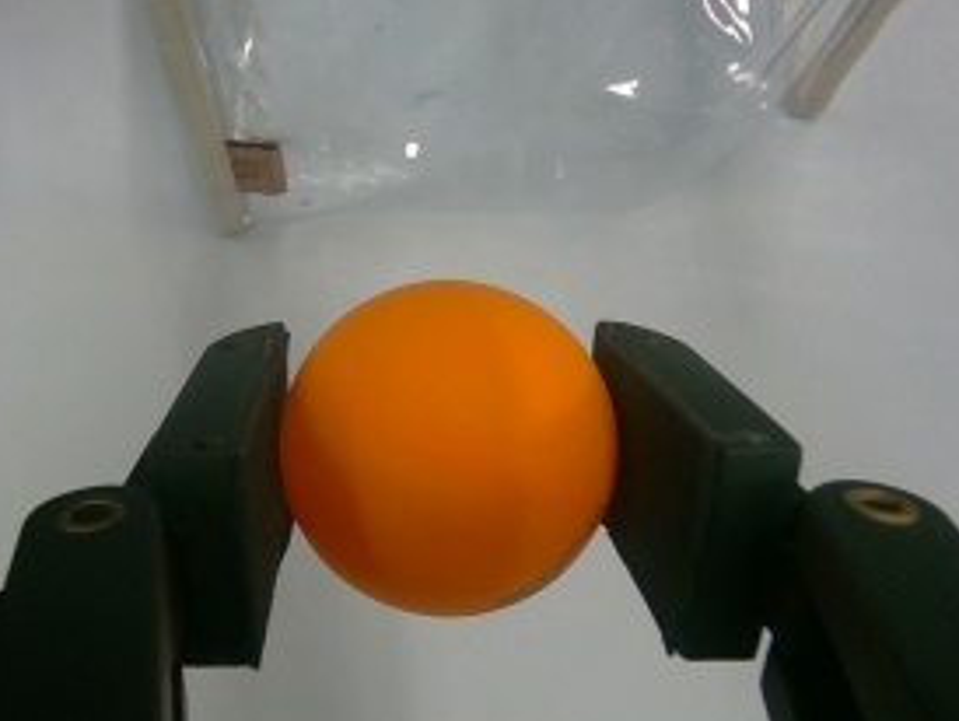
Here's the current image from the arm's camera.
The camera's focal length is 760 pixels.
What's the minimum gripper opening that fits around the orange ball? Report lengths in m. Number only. 0.041
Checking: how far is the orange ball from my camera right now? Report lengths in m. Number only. 0.087
